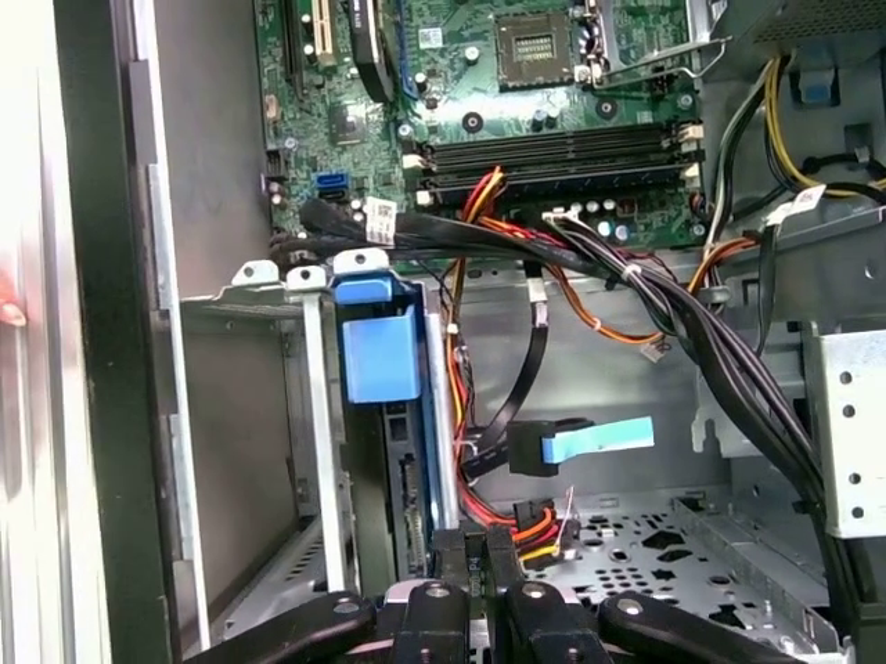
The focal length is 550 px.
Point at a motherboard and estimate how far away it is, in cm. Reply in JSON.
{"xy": [407, 75], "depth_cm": 30.1}
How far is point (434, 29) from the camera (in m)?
0.310
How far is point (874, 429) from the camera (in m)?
0.160
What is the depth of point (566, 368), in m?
0.324
